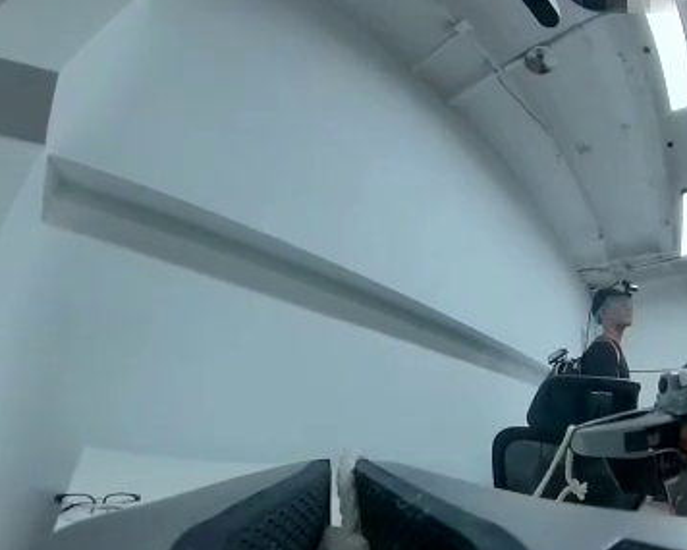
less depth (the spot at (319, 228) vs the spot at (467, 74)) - The spot at (319, 228).
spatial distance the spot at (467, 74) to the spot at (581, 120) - 1.099 m.
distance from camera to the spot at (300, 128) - 1.148 m.
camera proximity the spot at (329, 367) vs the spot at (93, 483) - The spot at (93, 483).
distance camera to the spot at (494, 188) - 2.157 m.
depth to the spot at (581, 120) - 1.967 m.
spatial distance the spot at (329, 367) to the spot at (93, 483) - 0.891 m.
